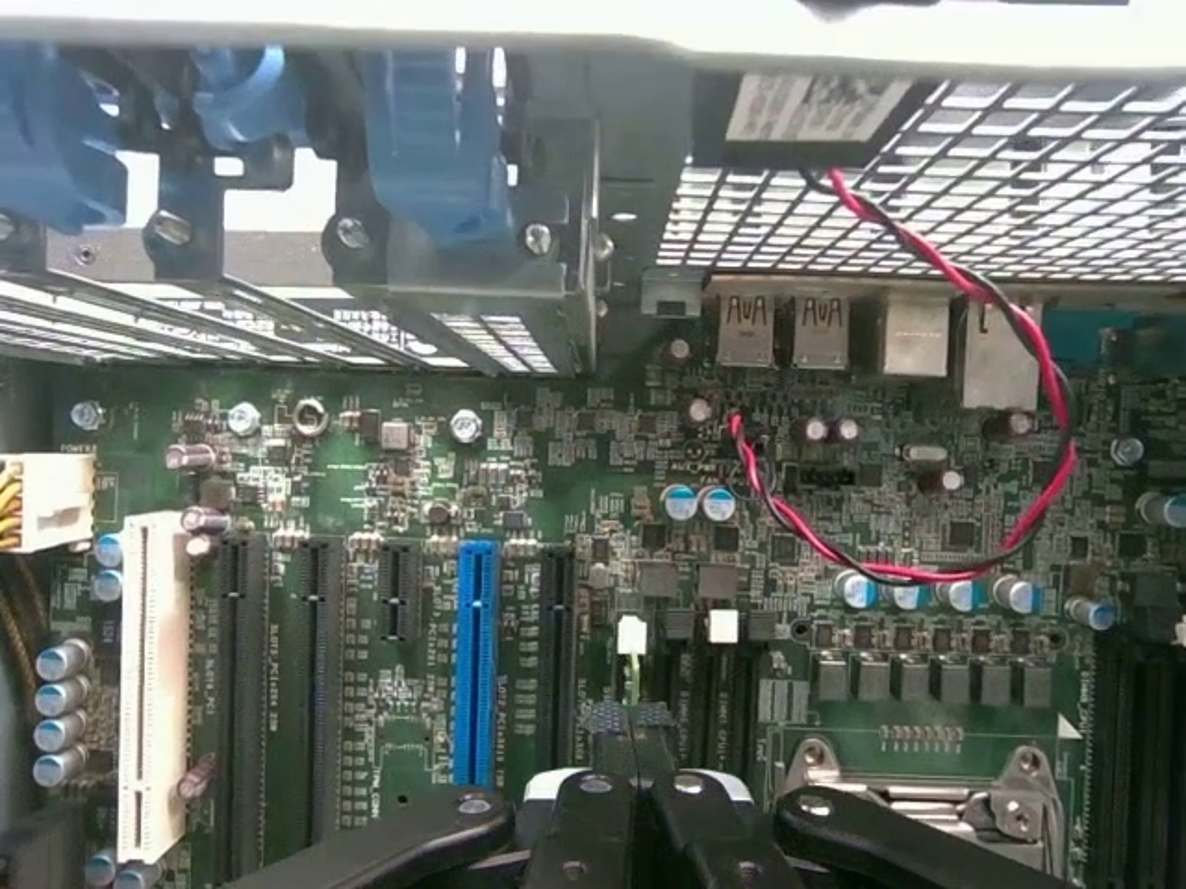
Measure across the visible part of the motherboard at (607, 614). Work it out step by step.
Physical span ~ 27.3 cm
Edge pixels: (52, 619), (1112, 610)
Span in pixels = sqrt((1112 - 52)**2 + (619 - 610)**2) = 1060 px
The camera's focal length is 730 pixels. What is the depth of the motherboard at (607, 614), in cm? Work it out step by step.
Depth = focal length * physical span / span in pixels = 730 * 27.3 / 1060 = 18.8 cm
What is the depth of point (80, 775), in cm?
19.2
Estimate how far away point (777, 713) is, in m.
0.190
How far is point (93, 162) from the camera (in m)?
0.073
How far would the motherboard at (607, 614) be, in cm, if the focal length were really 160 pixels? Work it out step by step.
Depth = focal length * physical span / span in pixels = 160 * 27.3 / 1060 = 4.1 cm
